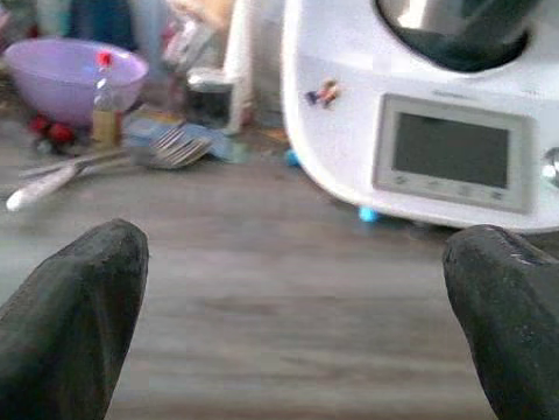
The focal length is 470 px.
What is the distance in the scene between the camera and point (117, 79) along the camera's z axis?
0.491 metres

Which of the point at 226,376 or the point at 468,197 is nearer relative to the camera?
the point at 226,376

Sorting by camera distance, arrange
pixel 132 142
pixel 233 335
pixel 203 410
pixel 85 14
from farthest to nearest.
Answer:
pixel 85 14, pixel 132 142, pixel 233 335, pixel 203 410

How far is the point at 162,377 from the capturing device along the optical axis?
0.656ft

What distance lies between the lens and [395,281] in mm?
305

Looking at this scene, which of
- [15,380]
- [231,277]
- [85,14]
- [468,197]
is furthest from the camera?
[85,14]

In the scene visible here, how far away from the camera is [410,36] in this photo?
0.412 metres

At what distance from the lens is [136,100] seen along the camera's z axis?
0.501 meters

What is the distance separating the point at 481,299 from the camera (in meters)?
0.085

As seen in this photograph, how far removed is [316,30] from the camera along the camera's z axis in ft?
1.332

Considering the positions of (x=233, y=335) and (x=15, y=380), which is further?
(x=233, y=335)

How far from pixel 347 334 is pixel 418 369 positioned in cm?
3.9

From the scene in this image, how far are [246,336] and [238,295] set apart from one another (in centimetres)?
3.5

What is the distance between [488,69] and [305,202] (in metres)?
0.192

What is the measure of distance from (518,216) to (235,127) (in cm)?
31.9

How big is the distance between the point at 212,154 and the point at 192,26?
0.598 ft

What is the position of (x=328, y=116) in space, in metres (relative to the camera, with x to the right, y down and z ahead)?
(0.039, -0.075, 0.380)

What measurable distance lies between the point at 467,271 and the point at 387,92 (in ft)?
1.052

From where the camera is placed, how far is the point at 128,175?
0.392 m

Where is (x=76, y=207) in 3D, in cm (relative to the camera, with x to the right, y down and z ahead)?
(-14.5, -0.2, 32.9)

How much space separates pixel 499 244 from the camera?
0.287 feet

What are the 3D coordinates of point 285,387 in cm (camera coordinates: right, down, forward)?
(0.3, 7.9, 20.7)
